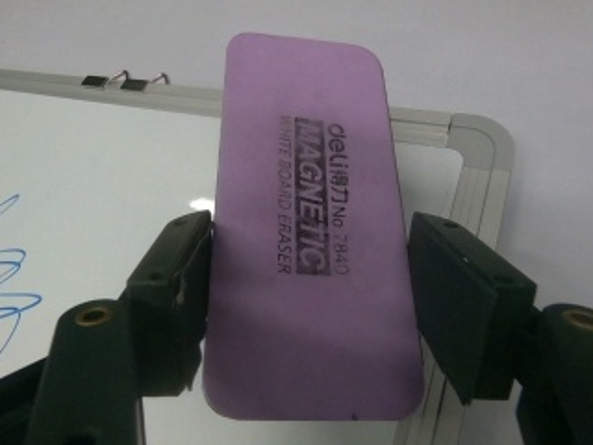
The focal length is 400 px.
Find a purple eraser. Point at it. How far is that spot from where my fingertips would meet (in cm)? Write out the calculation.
Where the fingertips would meet: pixel (301, 245), depth: about 11.2 cm
Purple eraser: pixel (312, 347), depth: about 8.6 cm
Ahead = object depth - fingertip depth = 8.6 - 11.2 = -2.6 cm
Right of the fingertips: about 0.0 cm
Down from the fingertips: about 2.0 cm
Distance = sqrt(ahead^2 + right^2 + down^2) = sqrt((-2.6)^2 + 0.0^2 + 2.0^2) = 3.3 cm
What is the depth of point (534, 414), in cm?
6.3
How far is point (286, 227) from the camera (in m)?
0.10
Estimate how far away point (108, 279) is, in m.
0.18
